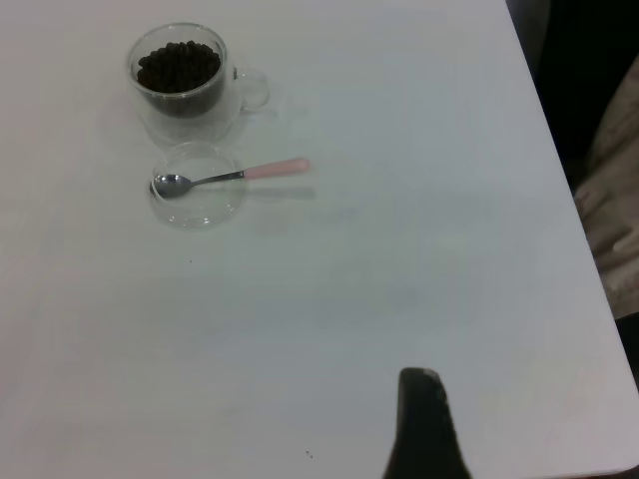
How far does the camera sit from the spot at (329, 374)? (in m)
0.471 m
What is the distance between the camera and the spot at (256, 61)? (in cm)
62.8 cm
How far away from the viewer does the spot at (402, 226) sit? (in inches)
21.0 in
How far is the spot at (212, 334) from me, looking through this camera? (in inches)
19.2 in
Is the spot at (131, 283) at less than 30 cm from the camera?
no
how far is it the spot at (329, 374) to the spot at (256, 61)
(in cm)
33.8 cm
